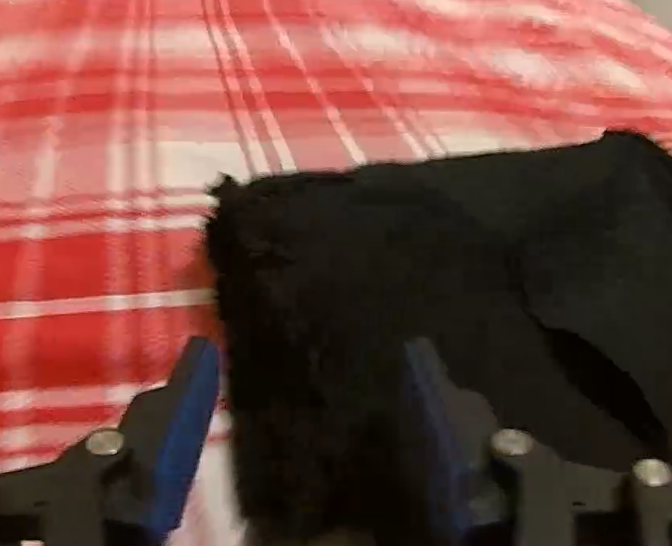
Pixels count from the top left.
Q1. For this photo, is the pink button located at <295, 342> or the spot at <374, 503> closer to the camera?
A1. not found

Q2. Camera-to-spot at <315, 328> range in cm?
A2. 14.6

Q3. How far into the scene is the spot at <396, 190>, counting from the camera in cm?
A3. 18.7

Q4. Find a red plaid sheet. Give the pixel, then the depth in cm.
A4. <82, 161>, 21.3 centimetres

